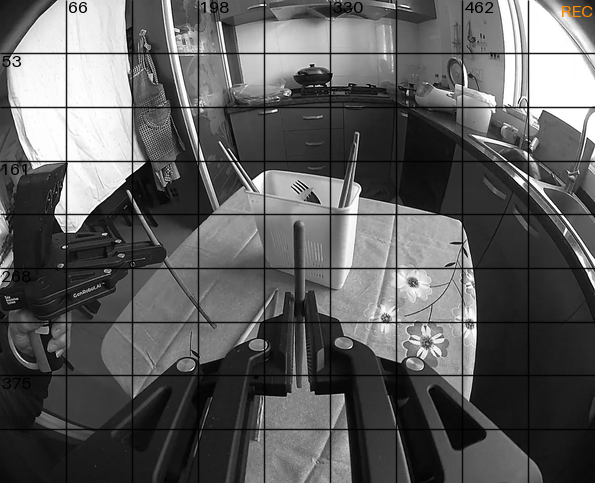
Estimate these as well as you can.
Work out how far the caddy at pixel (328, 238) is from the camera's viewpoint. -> 27.6 centimeters
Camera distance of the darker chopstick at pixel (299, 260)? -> 11.5 centimeters
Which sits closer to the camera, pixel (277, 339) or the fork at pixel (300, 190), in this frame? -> Pixel (277, 339)
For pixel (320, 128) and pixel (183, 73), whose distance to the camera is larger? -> Pixel (320, 128)
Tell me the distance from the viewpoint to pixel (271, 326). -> 10.0 centimeters
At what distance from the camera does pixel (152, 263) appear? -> 19.3 centimeters
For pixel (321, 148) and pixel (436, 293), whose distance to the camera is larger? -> Pixel (321, 148)
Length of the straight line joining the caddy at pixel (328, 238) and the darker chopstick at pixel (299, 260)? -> 16.6 centimeters
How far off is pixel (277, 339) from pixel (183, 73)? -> 147.4 centimeters
